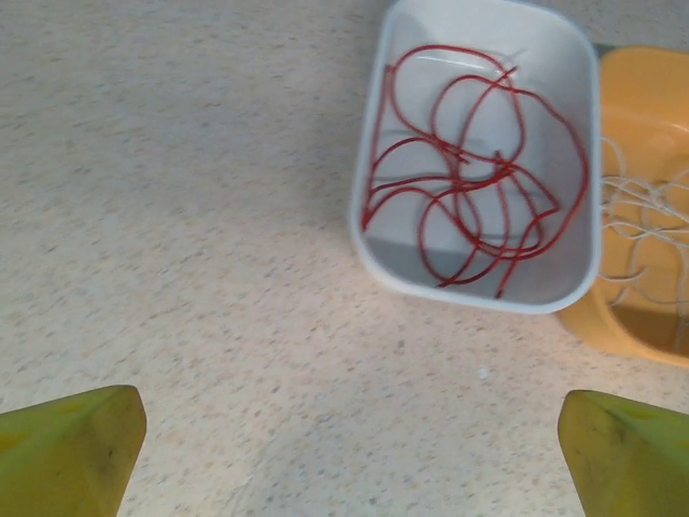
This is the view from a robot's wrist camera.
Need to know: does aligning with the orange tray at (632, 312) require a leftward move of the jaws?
no

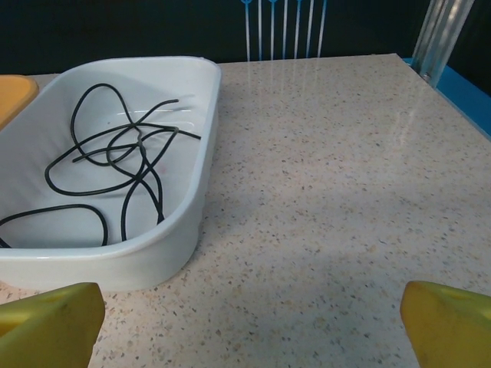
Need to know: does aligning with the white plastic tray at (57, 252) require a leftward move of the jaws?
yes

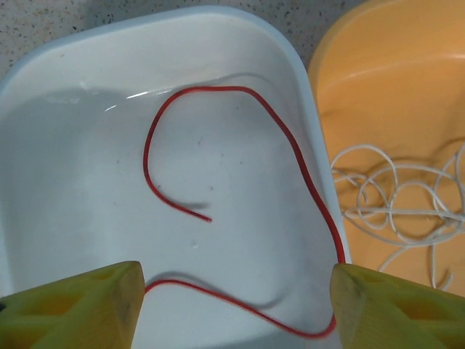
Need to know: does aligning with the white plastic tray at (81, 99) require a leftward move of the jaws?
yes

